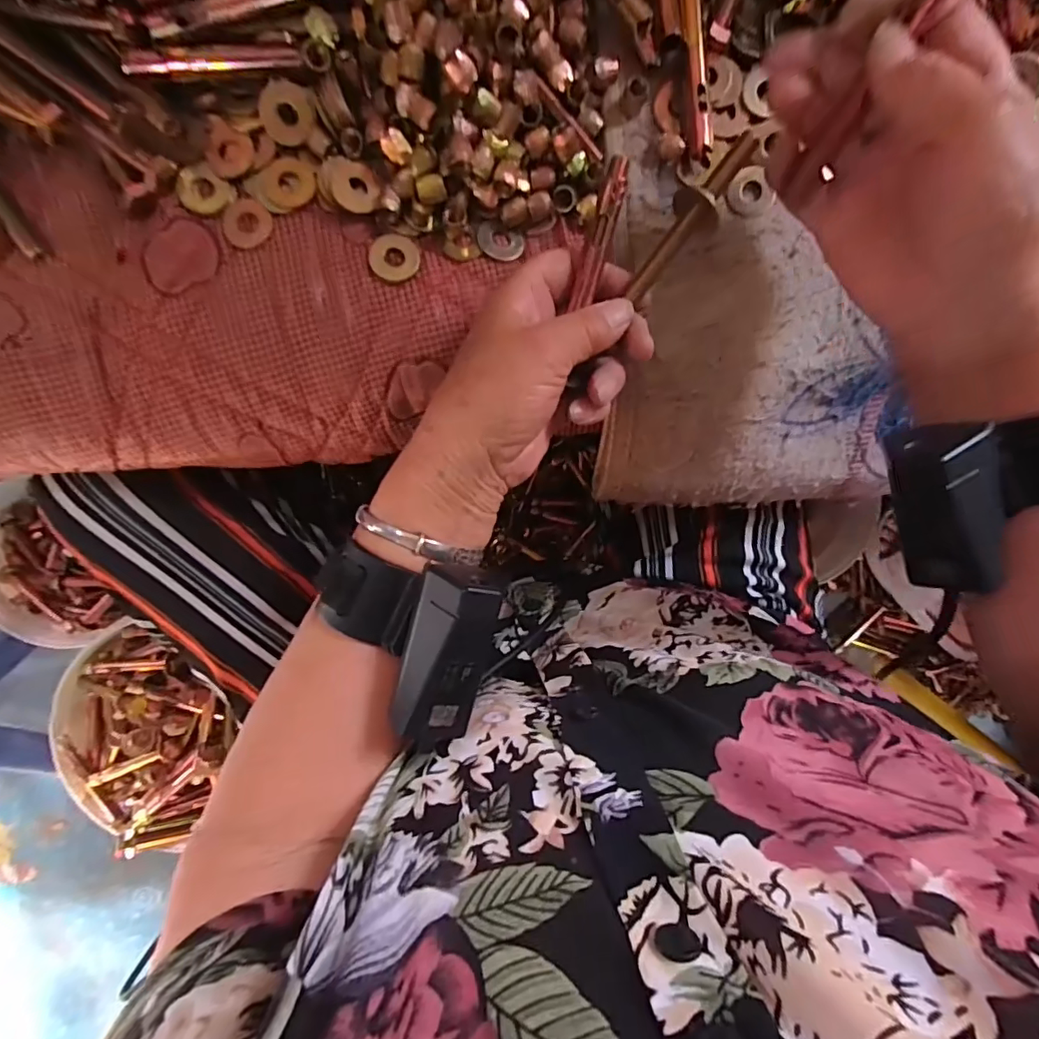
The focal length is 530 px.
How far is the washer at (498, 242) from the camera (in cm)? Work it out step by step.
Edges: (477, 241), (525, 241)
Physical span ≈ 2.6 cm
Apparent span = 525 − 477 = 48 px
Distance = focal length × physical span / apparent span = 530 × 2.6 / 48 = 28.7 cm
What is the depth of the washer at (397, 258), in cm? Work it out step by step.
Edges: (367, 258), (421, 259)
Physical span ≈ 2.7 cm
Apparent span = √((421 − 367)² + (259 − 258)²) = 54 px
Distance = focal length × physical span / apparent span = 530 × 2.7 / 54 = 26.5 cm
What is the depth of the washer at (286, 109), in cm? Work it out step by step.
Edges: (286, 80), (286, 147)
Physical span ≈ 3.3 cm
Apparent span = 147 − 80 = 67 px
Distance = focal length × physical span / apparent span = 530 × 3.3 / 67 = 26.1 cm
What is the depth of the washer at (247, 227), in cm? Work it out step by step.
Edges: (221, 224), (273, 224)
Physical span ≈ 2.6 cm
Apparent span = 273 − 221 = 52 px
Distance = focal length × physical span / apparent span = 530 × 2.6 / 52 = 26.5 cm
